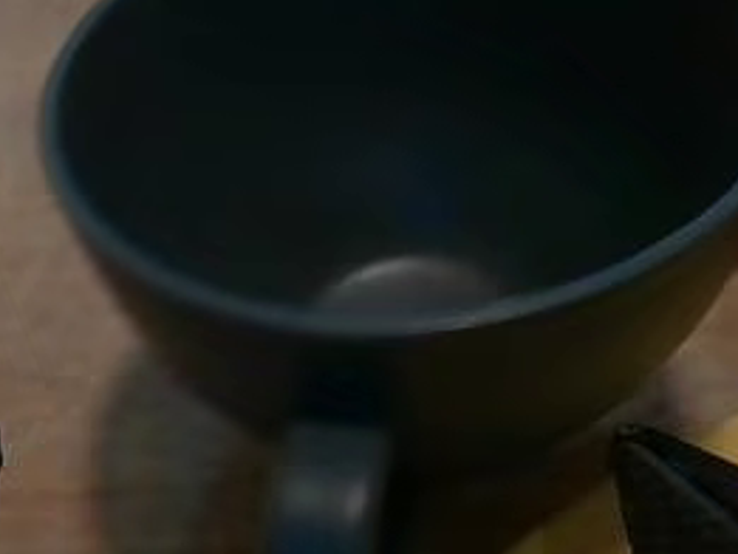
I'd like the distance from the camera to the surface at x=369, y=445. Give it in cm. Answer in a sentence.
The camera is 12.4 cm from the surface at x=369, y=445.
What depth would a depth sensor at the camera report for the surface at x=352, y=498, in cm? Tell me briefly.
11.8 cm.
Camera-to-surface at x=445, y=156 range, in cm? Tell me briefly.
Estimated at 19.4 cm.
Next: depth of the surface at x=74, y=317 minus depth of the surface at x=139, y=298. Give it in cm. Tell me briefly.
Around 7.9 cm deeper.
